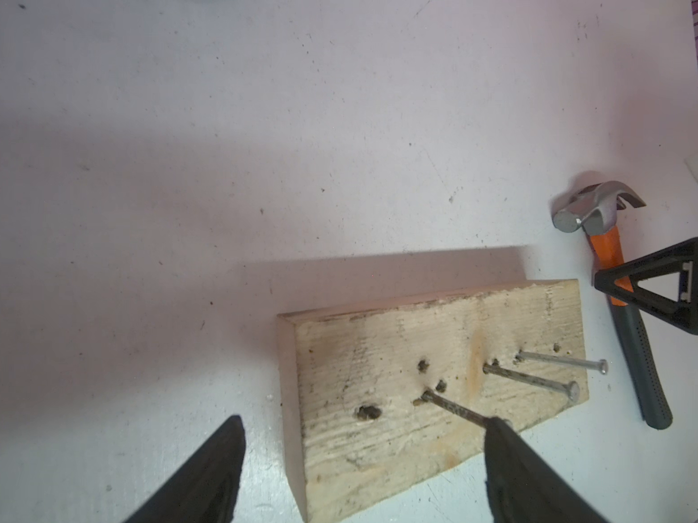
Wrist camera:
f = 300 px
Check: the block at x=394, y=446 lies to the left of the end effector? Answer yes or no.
no
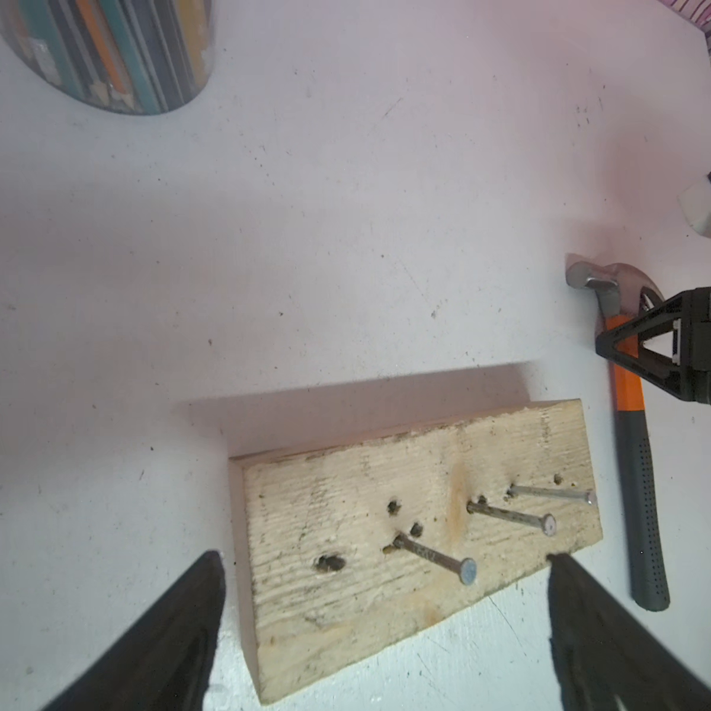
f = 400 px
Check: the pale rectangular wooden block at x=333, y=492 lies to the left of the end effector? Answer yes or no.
yes
